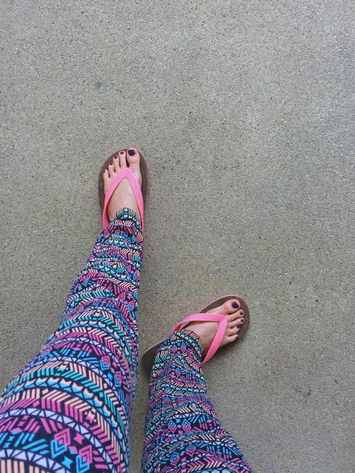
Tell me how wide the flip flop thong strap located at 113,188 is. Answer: Maybe 8.0 cm.
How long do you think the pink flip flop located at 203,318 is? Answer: It's about 24.6 cm long.
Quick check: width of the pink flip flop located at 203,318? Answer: Around 8.9 cm across.
